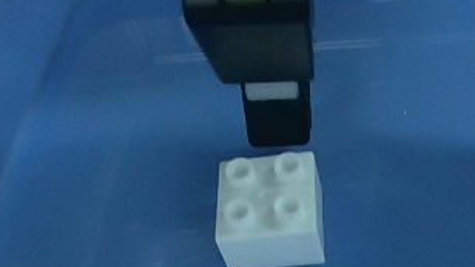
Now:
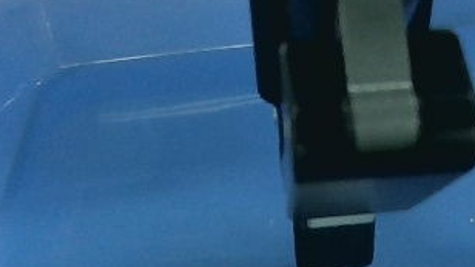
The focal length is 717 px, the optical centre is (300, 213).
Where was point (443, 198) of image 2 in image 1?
[386, 96]
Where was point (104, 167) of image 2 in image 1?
[120, 64]
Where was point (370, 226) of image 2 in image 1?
[304, 104]
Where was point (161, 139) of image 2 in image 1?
[168, 43]
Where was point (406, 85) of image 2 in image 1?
out of view
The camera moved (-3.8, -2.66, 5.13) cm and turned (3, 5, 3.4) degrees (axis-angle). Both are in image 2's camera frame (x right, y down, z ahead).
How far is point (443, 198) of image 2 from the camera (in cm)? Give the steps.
In image 1: (386, 96)
Lens distortion: small
Without the rotation = (386, 96) rotated by (-3, -5, -3.4) degrees = (317, 132)
Disparity in x = 317 − 443 = -126 px
Pixels from centre = 317 − 300 = 17 px
Depth = (focal length × move right − pixels from centre × move ahead) / disparity = (717 × (-3.8) − 17 × 5.13) / (-126) = (-2724.6 − 87.21) / (-126) = -2811.81 / (-126) = 22.3 cm
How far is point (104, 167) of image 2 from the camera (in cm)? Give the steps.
In image 1: (120, 64)
Lens distortion: small
Without the rotation = (120, 64) rotated by (-3, -5, -3.4) degrees = (46, 112)
Disparity in x = 46 − 104 = -58 px
Pixels from centre = 46 − 300 = -254 px
Depth = (focal length × move right − pixels from centre × move ahead) / disparity = (717 × (-3.8) − (-254) × 5.13) / (-58) = (-2724.6 − (-1303.02)) / (-58) = -1421.58 / (-58) = 24.5 cm
